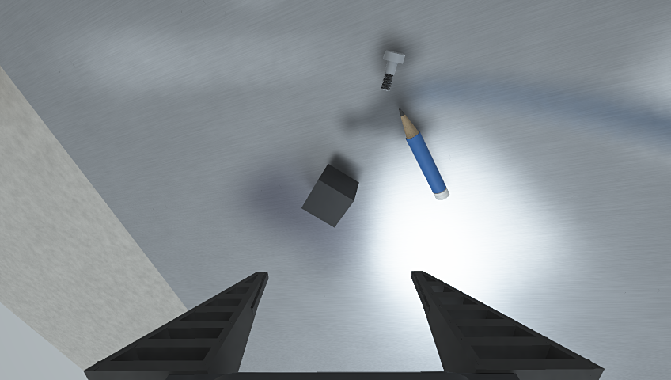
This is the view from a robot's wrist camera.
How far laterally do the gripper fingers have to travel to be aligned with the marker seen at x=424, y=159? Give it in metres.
right by 0.073 metres

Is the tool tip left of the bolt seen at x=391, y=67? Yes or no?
yes

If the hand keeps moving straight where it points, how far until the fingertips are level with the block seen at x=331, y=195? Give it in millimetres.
~96 millimetres

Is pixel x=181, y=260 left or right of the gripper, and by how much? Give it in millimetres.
left by 237 millimetres

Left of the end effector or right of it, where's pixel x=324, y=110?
left

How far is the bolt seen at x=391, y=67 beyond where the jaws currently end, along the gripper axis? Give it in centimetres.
~9.8 centimetres

